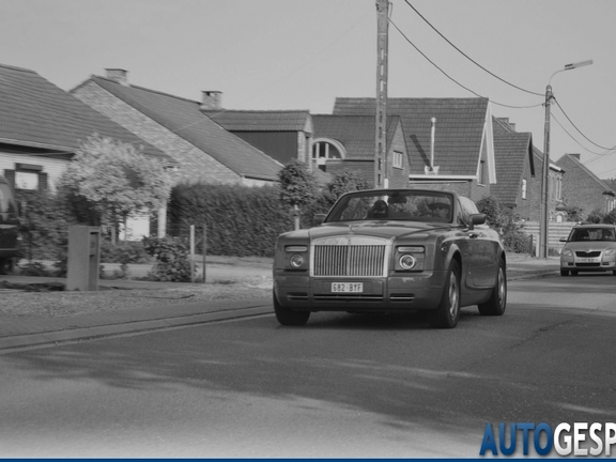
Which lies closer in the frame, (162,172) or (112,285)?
(112,285)

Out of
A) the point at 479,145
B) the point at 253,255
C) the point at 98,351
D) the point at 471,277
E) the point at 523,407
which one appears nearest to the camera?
the point at 523,407

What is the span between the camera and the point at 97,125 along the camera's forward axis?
34481 millimetres

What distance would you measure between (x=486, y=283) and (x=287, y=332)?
336 cm

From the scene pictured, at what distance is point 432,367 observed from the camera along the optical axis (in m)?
8.96

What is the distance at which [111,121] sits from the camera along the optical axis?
3632 cm

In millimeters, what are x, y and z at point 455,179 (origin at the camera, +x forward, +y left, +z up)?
(56889, -8065, 2845)

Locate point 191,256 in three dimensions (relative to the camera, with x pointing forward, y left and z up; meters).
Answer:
(20.23, 2.26, -0.49)

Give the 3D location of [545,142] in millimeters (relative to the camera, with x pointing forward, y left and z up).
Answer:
(41192, -9455, 3506)

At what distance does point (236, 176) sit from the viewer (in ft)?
129

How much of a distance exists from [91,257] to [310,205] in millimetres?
12666

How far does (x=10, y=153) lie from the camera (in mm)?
28410

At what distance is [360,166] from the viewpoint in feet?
164

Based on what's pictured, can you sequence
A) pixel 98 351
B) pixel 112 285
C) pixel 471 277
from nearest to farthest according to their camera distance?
pixel 98 351 → pixel 471 277 → pixel 112 285

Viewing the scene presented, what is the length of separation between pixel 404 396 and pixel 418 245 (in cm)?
424

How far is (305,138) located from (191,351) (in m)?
35.6

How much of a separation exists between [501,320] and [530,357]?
3968 mm

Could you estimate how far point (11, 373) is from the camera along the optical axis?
844 centimetres

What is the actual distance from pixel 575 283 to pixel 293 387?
59.0 ft

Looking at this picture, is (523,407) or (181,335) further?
(181,335)

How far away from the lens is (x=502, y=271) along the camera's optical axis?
49.5 ft

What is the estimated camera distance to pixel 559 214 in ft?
250

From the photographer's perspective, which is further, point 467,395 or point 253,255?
point 253,255
